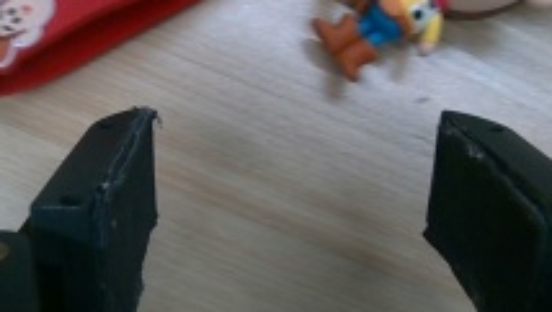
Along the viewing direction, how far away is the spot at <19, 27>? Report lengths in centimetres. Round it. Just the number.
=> 10
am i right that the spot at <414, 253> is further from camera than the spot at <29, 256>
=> yes
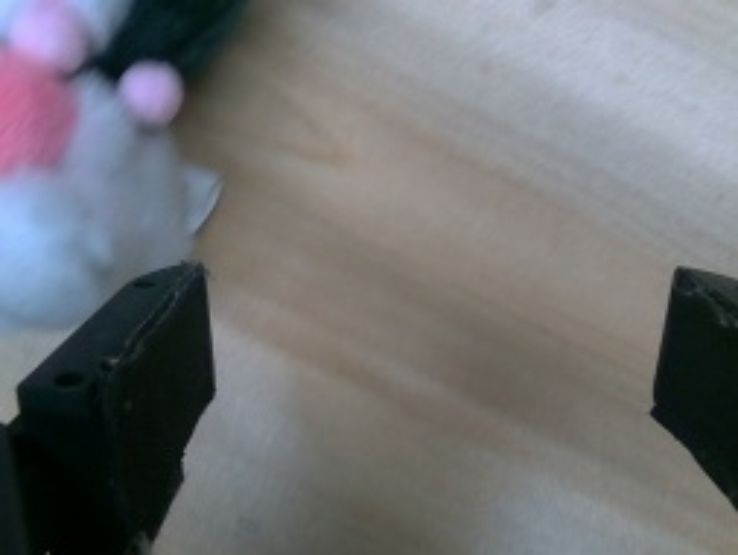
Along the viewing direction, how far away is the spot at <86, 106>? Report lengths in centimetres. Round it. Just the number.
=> 10
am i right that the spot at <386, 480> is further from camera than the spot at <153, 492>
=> yes
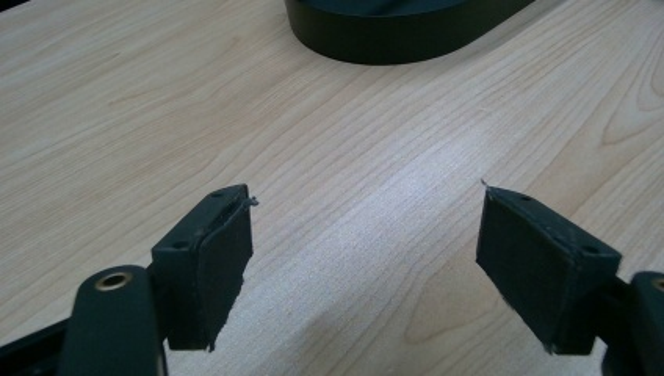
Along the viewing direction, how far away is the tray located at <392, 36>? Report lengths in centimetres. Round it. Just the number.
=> 19
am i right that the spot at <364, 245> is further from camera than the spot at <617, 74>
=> no
